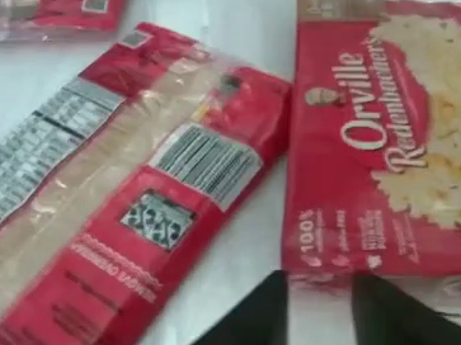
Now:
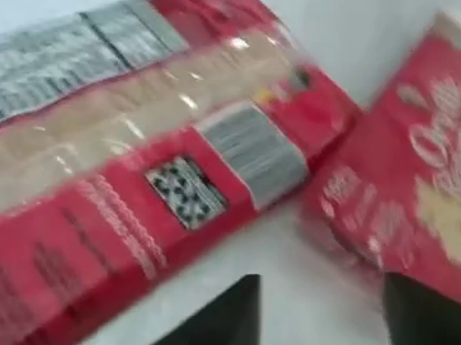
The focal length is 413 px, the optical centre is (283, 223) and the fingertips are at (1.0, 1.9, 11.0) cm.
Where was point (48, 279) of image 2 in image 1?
[71, 331]
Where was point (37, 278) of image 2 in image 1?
[62, 333]
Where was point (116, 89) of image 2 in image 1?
[77, 161]
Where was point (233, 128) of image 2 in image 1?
[181, 151]
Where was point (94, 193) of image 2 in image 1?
[85, 250]
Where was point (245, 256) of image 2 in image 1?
[230, 255]
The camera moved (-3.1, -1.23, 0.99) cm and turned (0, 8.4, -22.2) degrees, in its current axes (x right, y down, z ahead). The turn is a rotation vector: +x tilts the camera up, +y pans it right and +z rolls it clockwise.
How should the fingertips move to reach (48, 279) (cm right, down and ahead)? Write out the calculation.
Same point in image 1: (71, 331)
Lens distortion: small
Without the rotation = (71, 331) rotated by (0, -8.4, 22.2) degrees = (-40, 232)
Shift in x = -40 − 48 = -88 px
Pixels from centre = -40 − 283 = -323 px
Depth = (focal length × move right − pixels from centre × move ahead) / shift = (413 × (-3.1) − (-323) × 0.99) / (-88) = (-1280.3 − (-319.77)) / (-88) = -960.53 / (-88) = 10.9 cm
Right of the camera = (x − centre x) × depth / focal length = (48 − 283) × 10.9 / 413 = -6.2 cm
Down from the camera = (y − centre y) × depth / focal length = (279 − 223) × 10.9 / 413 = 1.5 cm
Offset = (right, down, depth) − fingertips = (-6.2, 1.5, 10.9) − (1.0, 1.9, 11.0) = (-7.2, -0.4, -0.1) cm
Between the fingers? no
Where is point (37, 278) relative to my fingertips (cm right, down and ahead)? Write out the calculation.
Same point in image 1: (62, 333)
Lens distortion: small
Without the rotation = (62, 333) rotated by (0, -8.4, 22.2) degrees = (-51, 231)
Shift in x = -51 − 37 = -88 px
Pixels from centre = -51 − 283 = -334 px
Depth = (focal length × move right − pixels from centre × move ahead) / shift = (413 × (-3.1) − (-334) × 0.99) / (-88) = (-1280.3 − (-330.66)) / (-88) = -949.64 / (-88) = 10.8 cm
Right of the camera = (x − centre x) × depth / focal length = (37 − 283) × 10.8 / 413 = -6.4 cm
Down from the camera = (y − centre y) × depth / focal length = (278 − 223) × 10.8 / 413 = 1.4 cm
Offset = (right, down, depth) − fingertips = (-6.4, 1.4, 10.8) − (1.0, 1.9, 11.0) = (-7.4, -0.5, -0.2) cm
Between the fingers? no
